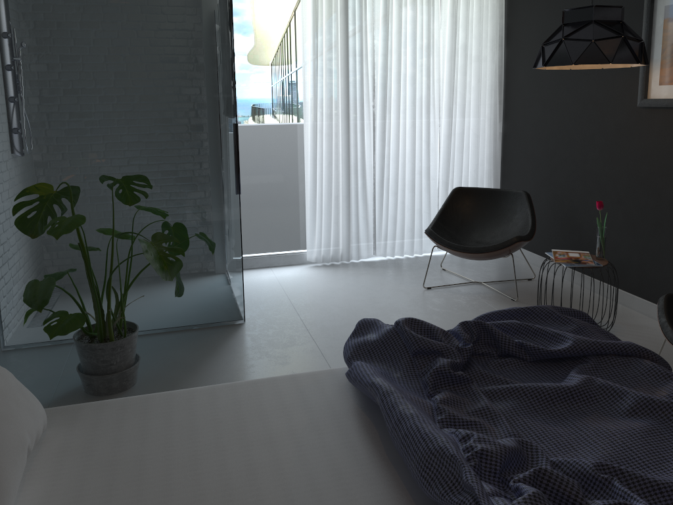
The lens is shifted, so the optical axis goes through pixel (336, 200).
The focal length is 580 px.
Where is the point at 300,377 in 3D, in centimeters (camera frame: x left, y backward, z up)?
(13, -205, -63)

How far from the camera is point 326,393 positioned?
194 centimetres

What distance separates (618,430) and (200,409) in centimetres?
122

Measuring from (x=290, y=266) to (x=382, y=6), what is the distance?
231cm

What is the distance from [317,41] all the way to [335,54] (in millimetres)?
206

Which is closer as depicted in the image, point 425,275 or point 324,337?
point 324,337

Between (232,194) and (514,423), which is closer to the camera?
(514,423)

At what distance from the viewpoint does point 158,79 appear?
3356 millimetres

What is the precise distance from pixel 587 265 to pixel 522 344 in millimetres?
1642

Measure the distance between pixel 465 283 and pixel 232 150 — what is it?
6.83 feet

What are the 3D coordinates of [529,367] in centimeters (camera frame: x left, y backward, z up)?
(-63, -190, -54)

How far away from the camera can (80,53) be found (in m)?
3.22

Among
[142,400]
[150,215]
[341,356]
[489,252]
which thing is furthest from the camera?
[489,252]

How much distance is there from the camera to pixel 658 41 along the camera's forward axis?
11.6 ft

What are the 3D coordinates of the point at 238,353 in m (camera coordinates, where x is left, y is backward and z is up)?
(0.56, -3.28, -0.86)

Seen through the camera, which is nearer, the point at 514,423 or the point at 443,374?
the point at 514,423

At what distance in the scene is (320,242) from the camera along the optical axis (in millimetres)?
4965

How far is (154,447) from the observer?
5.42ft

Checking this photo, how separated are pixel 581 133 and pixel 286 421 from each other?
11.0ft

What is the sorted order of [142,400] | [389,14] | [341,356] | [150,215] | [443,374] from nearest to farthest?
[443,374]
[142,400]
[341,356]
[150,215]
[389,14]

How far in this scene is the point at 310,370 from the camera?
3062 mm

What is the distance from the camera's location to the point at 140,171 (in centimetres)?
341

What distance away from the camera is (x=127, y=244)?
11.3 ft
